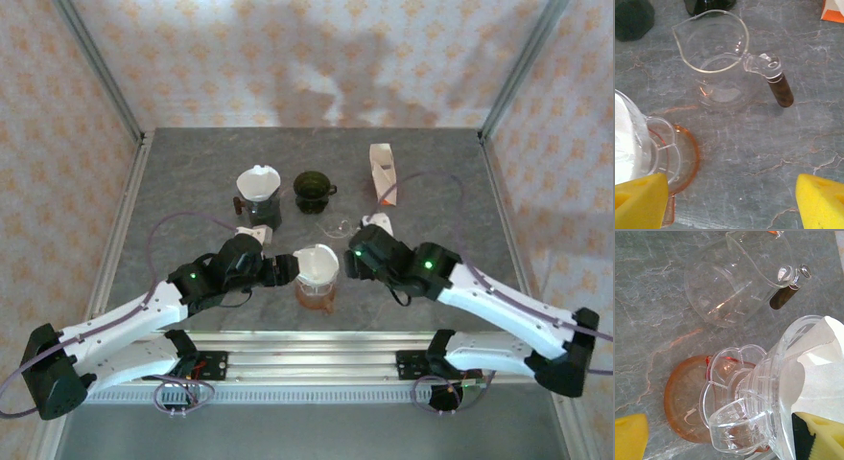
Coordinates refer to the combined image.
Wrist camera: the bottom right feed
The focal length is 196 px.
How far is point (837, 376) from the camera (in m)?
0.13
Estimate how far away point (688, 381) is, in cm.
24.4
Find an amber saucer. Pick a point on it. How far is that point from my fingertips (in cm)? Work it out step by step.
Where the fingertips would meet: pixel (718, 422), depth ≈ 9.4 cm
Amber saucer: pixel (681, 405), depth ≈ 23.4 cm
Ahead = object depth − fingertip depth = 23.4 − 9.4 = 14.0 cm
Right of the fingertips ≈ -4.3 cm
Down from the fingertips ≈ 3.1 cm
Total distance = √(ahead² + right² + down²) = √(14.0² + (-4.3)² + 3.1²) = 15.0 cm
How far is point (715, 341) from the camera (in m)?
0.28
